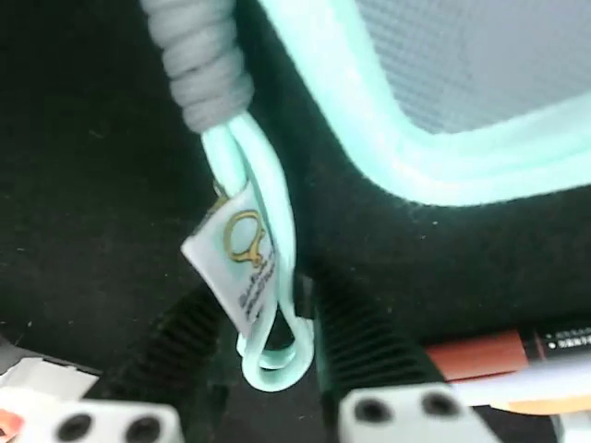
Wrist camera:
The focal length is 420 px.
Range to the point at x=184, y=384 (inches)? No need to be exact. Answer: ~3 inches
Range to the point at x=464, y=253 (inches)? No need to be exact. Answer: ~5 inches
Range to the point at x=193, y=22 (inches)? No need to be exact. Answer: ~3 inches
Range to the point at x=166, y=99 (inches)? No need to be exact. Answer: ~4 inches
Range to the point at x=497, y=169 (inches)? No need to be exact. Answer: ~4 inches
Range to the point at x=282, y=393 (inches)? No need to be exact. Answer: ~7 inches
